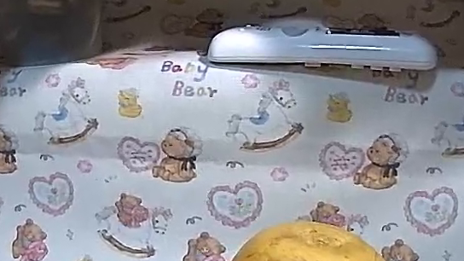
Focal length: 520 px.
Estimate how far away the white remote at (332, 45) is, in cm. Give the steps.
True span ≈ 13.6 cm
Edge pixels: (211, 41), (436, 49)
Span in the image = √((436 − 211)² + (49 − 41)²) = 225 px
Distance from the camera = focal length × true span / span in the image = 520 × 13.6 / 225 = 31.4 cm
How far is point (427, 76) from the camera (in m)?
0.305
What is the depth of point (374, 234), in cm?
34.0
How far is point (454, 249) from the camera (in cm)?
32.2
